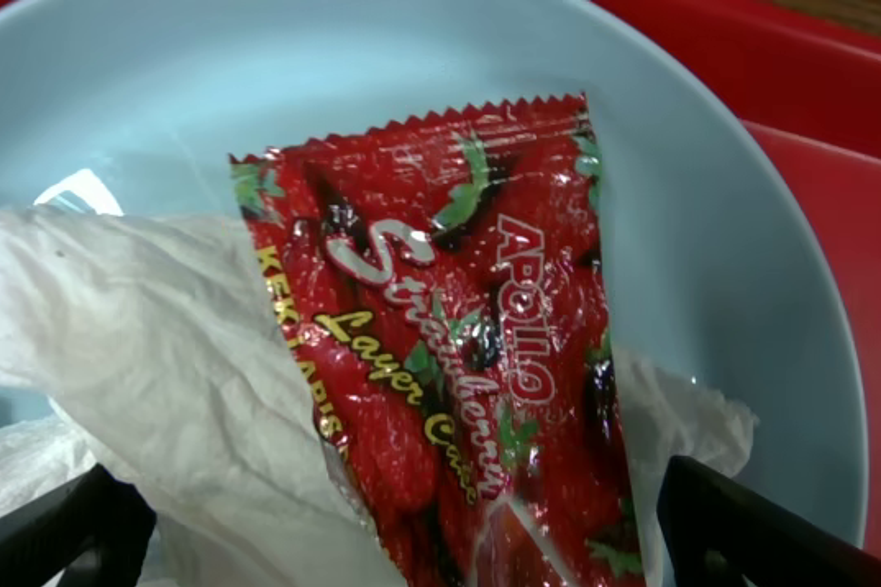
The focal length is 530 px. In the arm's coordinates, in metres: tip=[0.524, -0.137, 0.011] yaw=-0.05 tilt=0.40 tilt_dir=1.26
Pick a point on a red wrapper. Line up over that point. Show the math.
Red wrapper: at (453, 328)
Spot straight below the gripper: (400, 485)
Offset right in the picture ≈ 0.010 m
Offset up in the picture ≈ 0.028 m
Picture right, in the arm's axes = (cos(yaw), sin(yaw)) = (cos(-0.05), sin(-0.05)) = (0.999, -0.050)
Picture up, in the arm's axes = (-sin(yaw), cos(yaw)) = (0.050, 0.999)
Move = offset right * picture right + offset up * picture up = 0.010 * (0.999, -0.050) + 0.028 * (0.050, 0.999) = (0.011, 0.027) m
New position = tip + move = (0.524, -0.137) + (0.011, 0.027) = (0.535, -0.110) m
Distance to move = sqrt(0.011^2 + 0.027^2) = 0.029 m
Lined up before the move (within 0.02 m)? 0.029 >= 0.02, so no
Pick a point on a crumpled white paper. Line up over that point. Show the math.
Crumpled white paper: at (141, 377)
Spot straight below the gripper: (400, 485)
Offset right in the picture ≈ -0.045 m
Offset up in the picture ≈ 0.020 m
Picture right, in the arm's axes = (cos(yaw), sin(yaw)) = (cos(-0.05), sin(-0.05)) = (0.999, -0.050)
Picture up, in the arm's axes = (-sin(yaw), cos(yaw)) = (0.050, 0.999)
Move = offset right * picture right + offset up * picture up = -0.045 * (0.999, -0.050) + 0.020 * (0.050, 0.999) = (-0.044, 0.022) m
New position = tip + move = (0.524, -0.137) + (-0.044, 0.022) = (0.480, -0.115) m
Distance to move = sqrt((-0.044)^2 + 0.022^2) = 0.049 m
Lined up before the move (within 0.02 m)? 0.049 >= 0.02, so no
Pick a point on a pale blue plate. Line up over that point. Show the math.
Pale blue plate: at (734, 246)
Spot straight below the gripper: (400, 485)
Offset right in the picture ≈ 0.069 m
Offset up in the picture ≈ 0.043 m
Picture right, in the arm's axes = (cos(yaw), sin(yaw)) = (cos(-0.05), sin(-0.05)) = (0.999, -0.050)
Picture up, in the arm's axes = (-sin(yaw), cos(yaw)) = (0.050, 0.999)
Move = offset right * picture right + offset up * picture up = 0.069 * (0.999, -0.050) + 0.043 * (0.050, 0.999) = (0.071, 0.040) m
New position = tip + move = (0.524, -0.137) + (0.071, 0.040) = (0.595, -0.097) m
Distance to move = sqrt(0.071^2 + 0.040^2) = 0.081 m
Lined up before the move (within 0.02 m)? 0.081 >= 0.02, so no
